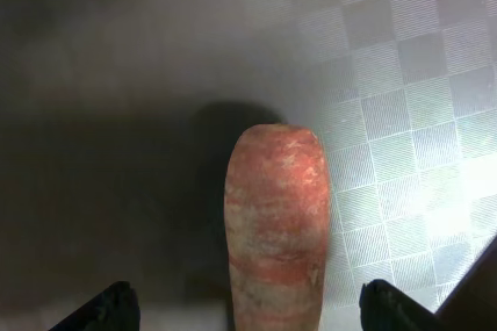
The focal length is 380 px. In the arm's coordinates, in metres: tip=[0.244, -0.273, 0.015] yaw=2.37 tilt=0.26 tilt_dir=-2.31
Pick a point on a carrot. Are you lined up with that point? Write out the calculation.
Carrot: pixel (276, 236)
Where the gripper would land: (242, 300)
Error right in the picture ≈ 0.007 m
Error up in the picture ≈ 0.020 m
Picture right, in the arm's axes = (cos(yaw), sin(yaw)) = (cos(2.37), sin(2.37)) = (-0.717, 0.697)
Picture up, in the arm's axes = (-sin(yaw), cos(yaw)) = (-0.697, -0.717)
Move = error right * picture right + error up * picture up = 0.007 * (-0.717, 0.697) + 0.020 * (-0.697, -0.717) = (-0.019, -0.009) m
Target = tip + move = (0.244, -0.273) + (-0.019, -0.009) = (0.225, -0.282) m
Distance to move = sqrt((-0.019)^2 + (-0.009)^2) = 0.021 m
Lined up (within 0.02 m)? 0.021 >= 0.02, so no
